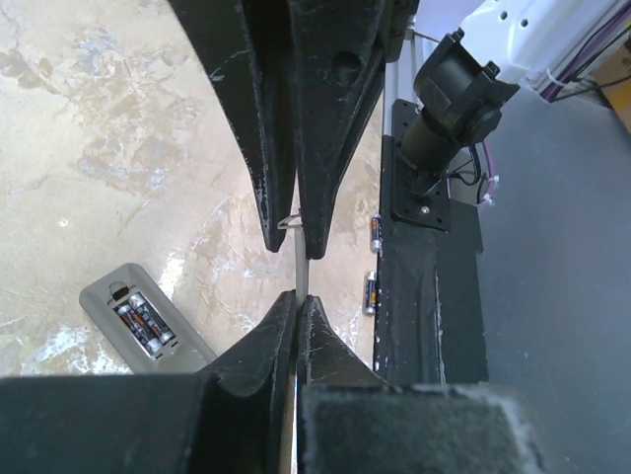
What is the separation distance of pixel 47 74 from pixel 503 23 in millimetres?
431

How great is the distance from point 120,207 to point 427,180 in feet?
1.050

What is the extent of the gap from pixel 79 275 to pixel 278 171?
0.247 m

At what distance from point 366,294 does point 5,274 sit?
0.948ft

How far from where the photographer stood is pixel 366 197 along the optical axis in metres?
0.429

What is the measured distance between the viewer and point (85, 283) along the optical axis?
29.5 cm

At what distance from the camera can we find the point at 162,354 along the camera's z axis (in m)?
0.268

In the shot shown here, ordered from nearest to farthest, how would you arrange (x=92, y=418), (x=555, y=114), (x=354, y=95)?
1. (x=92, y=418)
2. (x=354, y=95)
3. (x=555, y=114)

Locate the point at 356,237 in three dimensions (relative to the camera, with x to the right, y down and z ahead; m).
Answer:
(0.036, -0.003, 0.397)

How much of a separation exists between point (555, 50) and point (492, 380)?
56.2 cm

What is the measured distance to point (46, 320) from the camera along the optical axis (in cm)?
27.5

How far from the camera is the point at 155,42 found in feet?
1.482

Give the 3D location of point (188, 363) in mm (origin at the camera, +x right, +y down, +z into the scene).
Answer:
(-94, 87, 269)

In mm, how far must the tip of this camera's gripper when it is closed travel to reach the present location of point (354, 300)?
217

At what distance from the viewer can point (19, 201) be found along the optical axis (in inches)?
12.25

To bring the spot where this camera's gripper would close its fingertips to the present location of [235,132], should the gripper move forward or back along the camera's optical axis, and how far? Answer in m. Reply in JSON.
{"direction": "back", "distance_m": 0.031}

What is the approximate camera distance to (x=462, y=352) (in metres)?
0.358

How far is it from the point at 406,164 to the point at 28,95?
395 mm

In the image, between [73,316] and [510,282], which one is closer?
[73,316]

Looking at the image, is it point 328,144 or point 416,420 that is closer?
point 416,420

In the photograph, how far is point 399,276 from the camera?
38.5cm

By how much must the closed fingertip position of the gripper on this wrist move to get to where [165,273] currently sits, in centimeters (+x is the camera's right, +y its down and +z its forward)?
(-12.2, 0.3, 17.0)

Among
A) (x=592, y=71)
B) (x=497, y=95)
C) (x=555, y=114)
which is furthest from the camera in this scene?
(x=592, y=71)

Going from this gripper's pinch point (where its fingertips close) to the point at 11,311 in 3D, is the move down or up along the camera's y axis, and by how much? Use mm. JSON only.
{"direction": "down", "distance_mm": 26}

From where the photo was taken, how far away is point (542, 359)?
38.1cm

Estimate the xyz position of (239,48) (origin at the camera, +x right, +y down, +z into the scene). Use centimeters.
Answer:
(-2.1, -4.8, 9.6)

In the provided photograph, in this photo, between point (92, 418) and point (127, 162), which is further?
point (127, 162)
